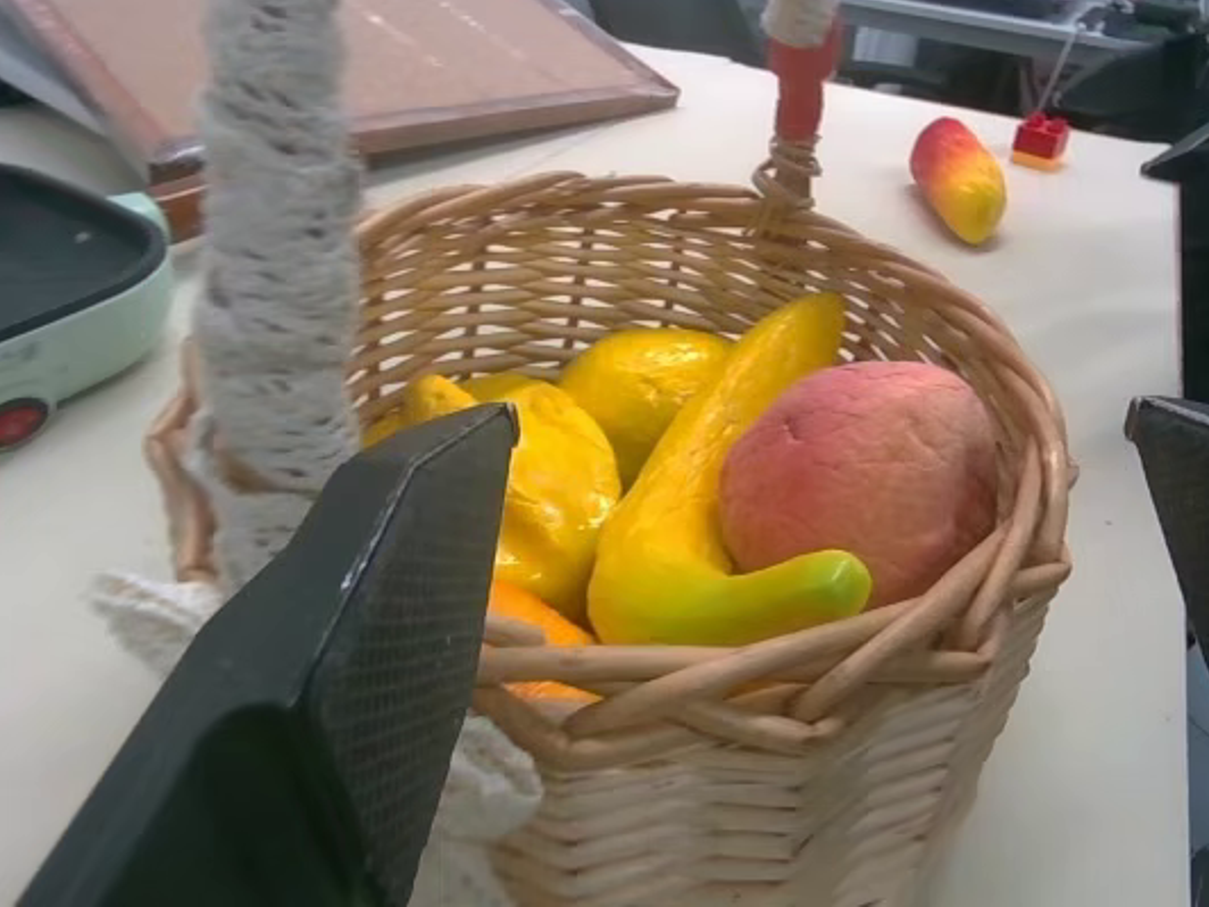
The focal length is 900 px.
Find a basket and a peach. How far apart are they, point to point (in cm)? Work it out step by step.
Basket: pixel (796, 769), depth ≈ 13.5 cm
Peach: pixel (871, 458), depth ≈ 19.0 cm
Offset in the image plane ≈ 4.7 cm
Depth offset = 19.0 − 13.5 = 5.5 cm
Straight-line distance = √(offset in the image plane² + depth offset²) = √(4.7² + 5.5²) = 7.2 cm
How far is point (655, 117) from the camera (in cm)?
71.7
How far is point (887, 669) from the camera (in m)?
0.132
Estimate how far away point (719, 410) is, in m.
0.230
